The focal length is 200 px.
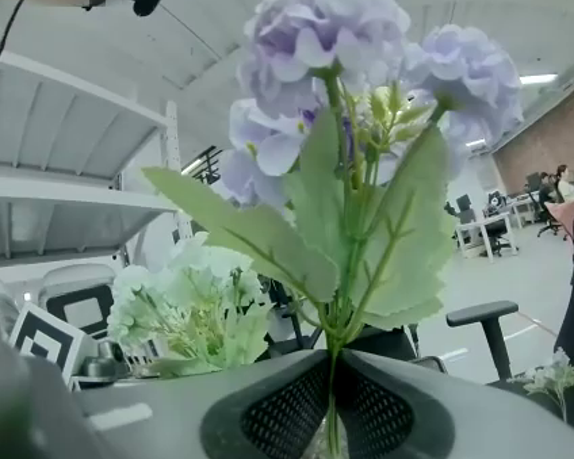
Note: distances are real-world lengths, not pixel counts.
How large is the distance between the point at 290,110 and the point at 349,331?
0.382 feet

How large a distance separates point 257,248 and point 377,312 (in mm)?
66

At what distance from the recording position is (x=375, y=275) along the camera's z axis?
0.086 m

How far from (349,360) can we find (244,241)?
0.076 meters

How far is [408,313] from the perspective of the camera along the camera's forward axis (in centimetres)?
8.3

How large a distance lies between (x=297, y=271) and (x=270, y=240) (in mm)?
20

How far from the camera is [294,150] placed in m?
0.101

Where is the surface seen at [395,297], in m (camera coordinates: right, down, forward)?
(0.051, 0.032, 0.084)

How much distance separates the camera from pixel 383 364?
0.229 feet

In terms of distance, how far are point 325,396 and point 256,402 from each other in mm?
52

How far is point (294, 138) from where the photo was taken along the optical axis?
102 millimetres

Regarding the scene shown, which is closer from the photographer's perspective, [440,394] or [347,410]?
[440,394]

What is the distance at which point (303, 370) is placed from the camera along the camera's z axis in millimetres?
74

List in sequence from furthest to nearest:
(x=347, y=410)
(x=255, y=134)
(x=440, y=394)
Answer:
(x=255, y=134) > (x=347, y=410) > (x=440, y=394)

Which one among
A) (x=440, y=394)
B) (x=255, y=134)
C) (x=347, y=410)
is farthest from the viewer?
(x=255, y=134)

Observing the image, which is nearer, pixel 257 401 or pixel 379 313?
pixel 257 401

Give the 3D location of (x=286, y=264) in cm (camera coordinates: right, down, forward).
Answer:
(-0.1, 1.7, 9.7)

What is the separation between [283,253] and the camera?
97mm

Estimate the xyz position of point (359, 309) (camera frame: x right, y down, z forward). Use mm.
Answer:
(34, 39, 89)

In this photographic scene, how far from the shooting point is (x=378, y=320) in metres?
0.087

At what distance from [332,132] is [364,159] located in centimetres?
1.9

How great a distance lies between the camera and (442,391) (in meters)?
0.043

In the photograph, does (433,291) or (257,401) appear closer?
(257,401)
